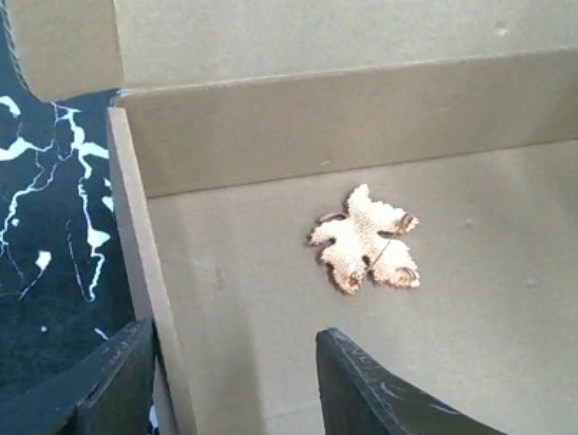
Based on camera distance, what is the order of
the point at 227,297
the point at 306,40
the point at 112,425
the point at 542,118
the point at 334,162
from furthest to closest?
the point at 542,118, the point at 334,162, the point at 227,297, the point at 306,40, the point at 112,425

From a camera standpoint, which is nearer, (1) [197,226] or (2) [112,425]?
(2) [112,425]

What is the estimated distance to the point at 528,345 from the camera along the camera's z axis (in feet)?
0.738

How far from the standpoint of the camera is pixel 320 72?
185 mm

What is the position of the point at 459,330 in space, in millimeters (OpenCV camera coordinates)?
(66, 44, 220)

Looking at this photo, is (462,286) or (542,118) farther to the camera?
(542,118)

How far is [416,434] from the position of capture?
78mm

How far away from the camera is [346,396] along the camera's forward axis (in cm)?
11.2

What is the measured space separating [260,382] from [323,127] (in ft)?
0.308

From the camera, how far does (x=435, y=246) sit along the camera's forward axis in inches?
9.17

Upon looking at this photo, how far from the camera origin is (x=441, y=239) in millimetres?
235

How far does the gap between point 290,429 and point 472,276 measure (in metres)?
0.098

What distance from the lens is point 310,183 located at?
0.755 feet

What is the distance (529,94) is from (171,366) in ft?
0.587

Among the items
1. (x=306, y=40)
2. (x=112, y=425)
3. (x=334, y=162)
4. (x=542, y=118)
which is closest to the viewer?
(x=112, y=425)

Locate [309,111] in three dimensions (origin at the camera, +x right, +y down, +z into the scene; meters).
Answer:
(0.006, -0.036, 0.197)

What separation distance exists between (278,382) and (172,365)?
7.6 centimetres

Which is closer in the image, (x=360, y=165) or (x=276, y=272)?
(x=276, y=272)

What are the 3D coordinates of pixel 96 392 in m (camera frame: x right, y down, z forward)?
(-0.032, 0.029, 0.089)

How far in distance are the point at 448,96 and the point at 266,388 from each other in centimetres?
12.5

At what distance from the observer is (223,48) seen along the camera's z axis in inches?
6.53

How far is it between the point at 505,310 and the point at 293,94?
4.83 inches

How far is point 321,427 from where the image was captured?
191mm
